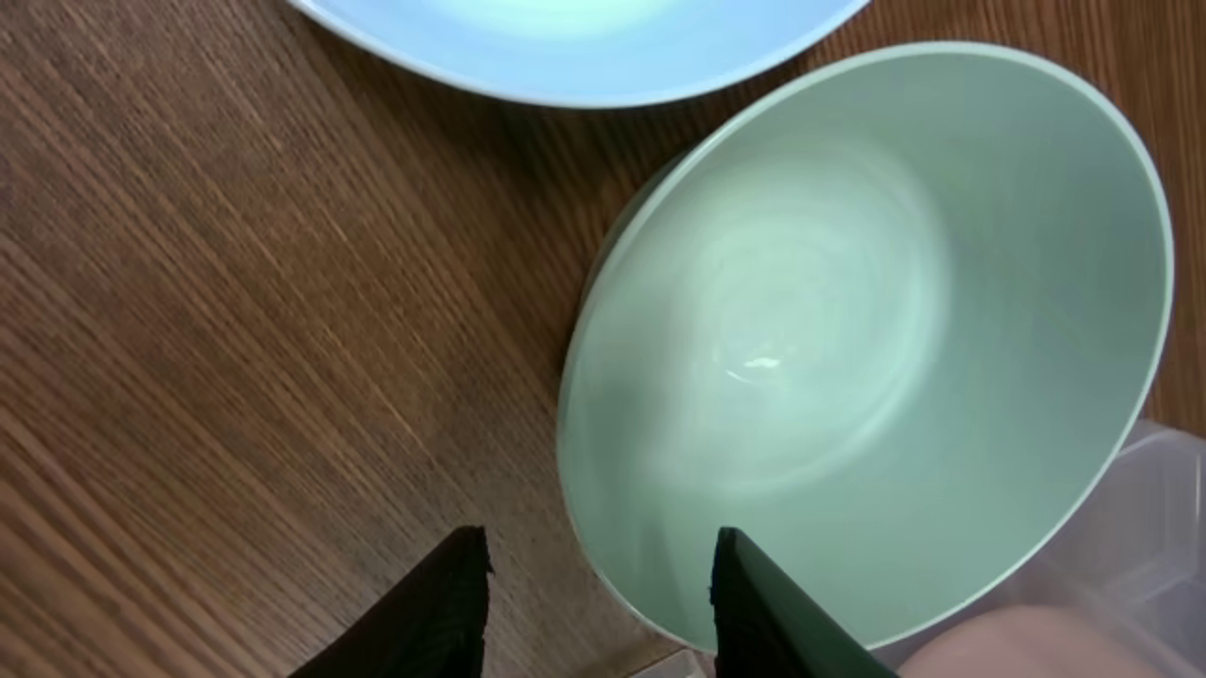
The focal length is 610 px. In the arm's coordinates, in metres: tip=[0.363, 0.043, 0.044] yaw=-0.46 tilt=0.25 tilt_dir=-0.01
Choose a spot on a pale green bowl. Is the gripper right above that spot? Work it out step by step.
Pale green bowl: at (869, 338)
Going straight down, the gripper lands at: (547, 401)
Error right in the image ≈ 0.081 m
Error up in the image ≈ 0.013 m
Image right, in the arm's axes = (cos(yaw), sin(yaw)) = (cos(-0.46), sin(-0.46)) = (0.896, -0.444)
Image up, in the arm's axes = (-sin(yaw), cos(yaw)) = (0.444, 0.896)
Move = error right · image right + error up · image up = 0.081 · (0.896, -0.444) + 0.013 · (0.444, 0.896) = (0.078, -0.024) m
Target = tip + move = (0.363, 0.043) + (0.078, -0.024) = (0.441, 0.019) m
Distance to move = √(0.078² + (-0.024)²) = 0.082 m
Lined up (within 0.02 m)? 0.082 ≥ 0.02, so no
